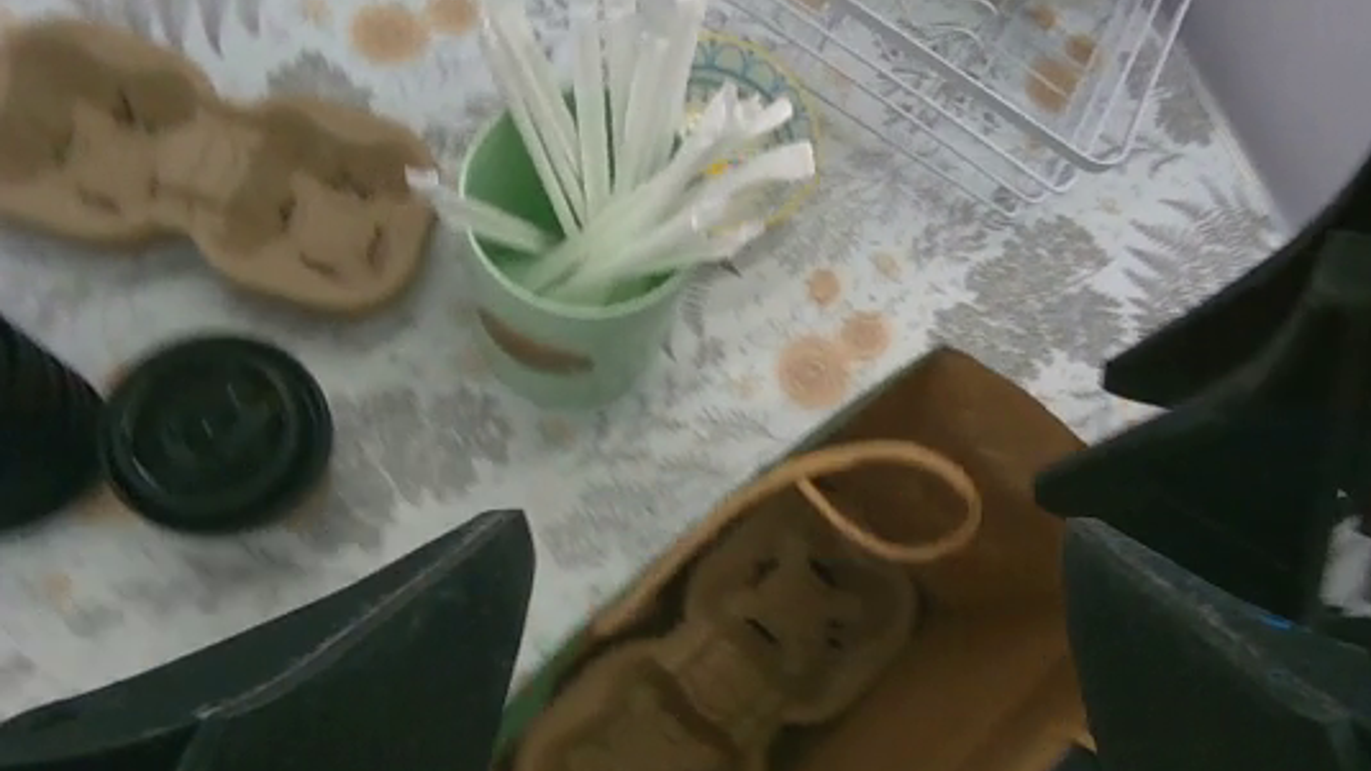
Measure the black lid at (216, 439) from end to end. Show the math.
Actual span ≈ 8.1 cm
Endpoints: (216, 336), (216, 531)
Span in pixels = 531 - 336 = 195 px
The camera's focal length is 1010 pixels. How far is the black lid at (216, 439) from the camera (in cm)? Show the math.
Depth = focal length * actual span / span in pixels = 1010 * 8.1 / 195 = 42.0 cm
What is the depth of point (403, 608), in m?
0.104
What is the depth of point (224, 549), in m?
0.492
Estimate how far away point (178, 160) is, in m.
0.473
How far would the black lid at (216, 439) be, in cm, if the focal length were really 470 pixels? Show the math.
Depth = focal length * actual span / span in pixels = 470 * 8.1 / 195 = 19.5 cm
